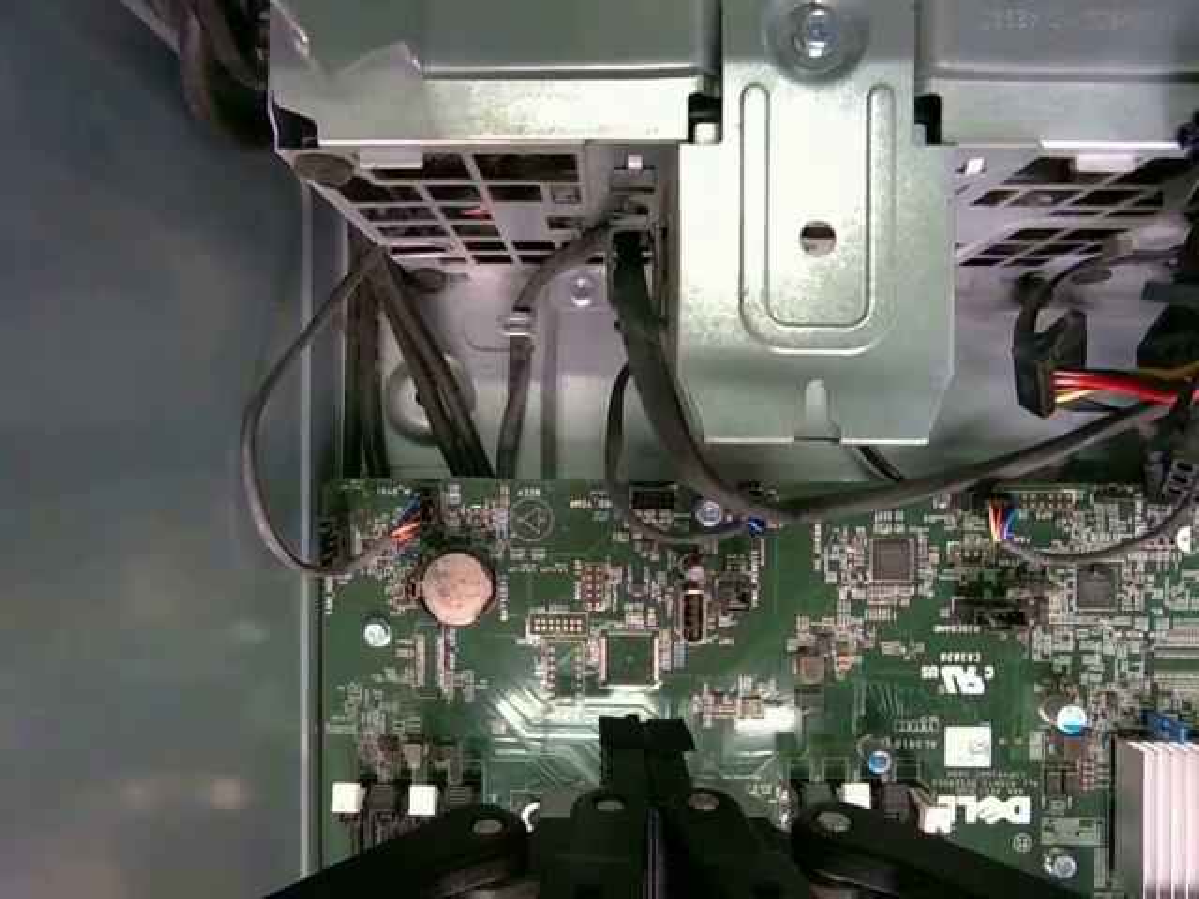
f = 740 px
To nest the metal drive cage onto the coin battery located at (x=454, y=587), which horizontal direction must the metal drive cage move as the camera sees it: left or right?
left

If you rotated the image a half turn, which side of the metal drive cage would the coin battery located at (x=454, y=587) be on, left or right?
right

